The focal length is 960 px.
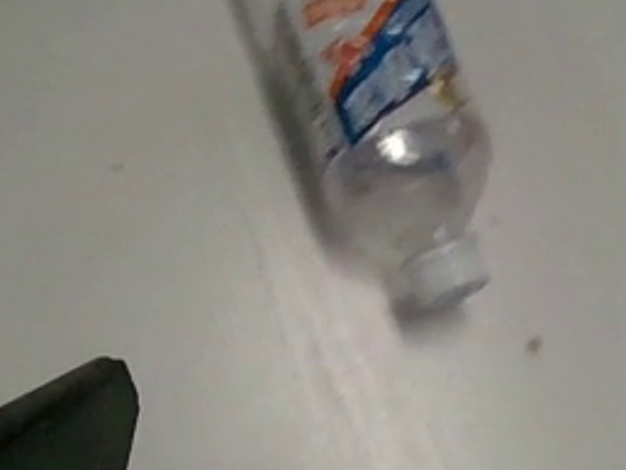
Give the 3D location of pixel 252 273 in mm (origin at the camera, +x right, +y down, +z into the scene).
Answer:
(-24, 16, 396)

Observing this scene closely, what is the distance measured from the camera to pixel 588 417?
1.248 feet

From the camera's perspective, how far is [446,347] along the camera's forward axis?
0.388m

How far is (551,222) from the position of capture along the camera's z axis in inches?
16.08

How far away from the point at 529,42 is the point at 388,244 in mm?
132

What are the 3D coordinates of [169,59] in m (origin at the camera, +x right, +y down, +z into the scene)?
(-0.061, -0.075, 0.426)

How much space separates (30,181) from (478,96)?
19.4 cm

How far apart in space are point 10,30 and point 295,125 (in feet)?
0.419

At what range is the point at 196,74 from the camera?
1.393ft

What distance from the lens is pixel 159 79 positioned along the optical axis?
1.388ft

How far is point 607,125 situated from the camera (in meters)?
0.425

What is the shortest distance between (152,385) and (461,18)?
215 mm

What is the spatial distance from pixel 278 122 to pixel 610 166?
0.486 feet

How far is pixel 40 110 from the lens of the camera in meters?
0.416

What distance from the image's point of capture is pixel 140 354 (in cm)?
38.3

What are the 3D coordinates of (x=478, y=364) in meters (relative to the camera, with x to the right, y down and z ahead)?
(0.068, 0.053, 0.386)

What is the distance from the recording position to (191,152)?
41.3cm

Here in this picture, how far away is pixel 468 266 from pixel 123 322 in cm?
13.9
